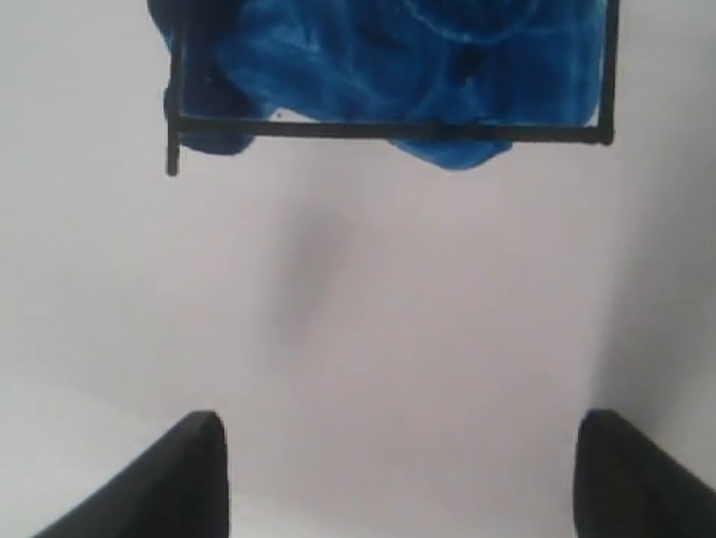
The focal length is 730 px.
The estimated depth of the spot at (495,183) from the camera is 13 centimeters.
The estimated depth of the spot at (79,268) from the camera is 16 centimeters.
The estimated depth of the spot at (125,179) from the camera is 16 centimeters.
The estimated depth of the spot at (538,333) from the camera is 13 centimeters.
The estimated depth of the spot at (651,519) from the camera is 9 centimeters.
The estimated depth of the spot at (193,428) from the camera is 11 centimeters.
The direct distance between the spot at (193,428) and the spot at (79,268) works out to 6 centimeters.
